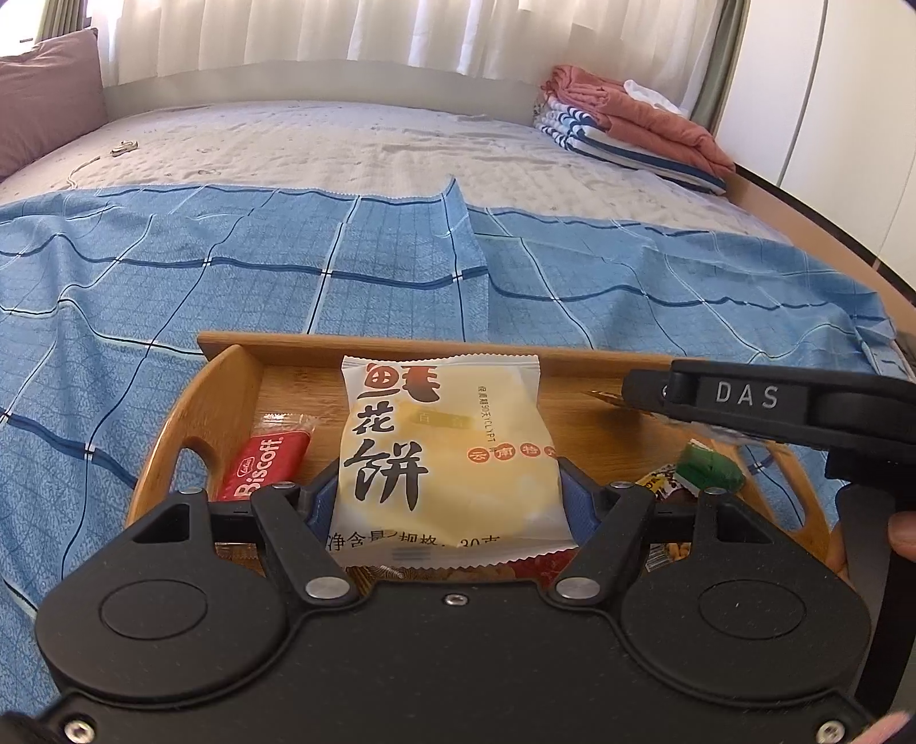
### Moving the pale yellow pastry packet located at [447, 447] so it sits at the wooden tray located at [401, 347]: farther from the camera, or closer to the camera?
farther

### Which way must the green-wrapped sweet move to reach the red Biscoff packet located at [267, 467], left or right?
left

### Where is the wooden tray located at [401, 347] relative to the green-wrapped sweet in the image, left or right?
left

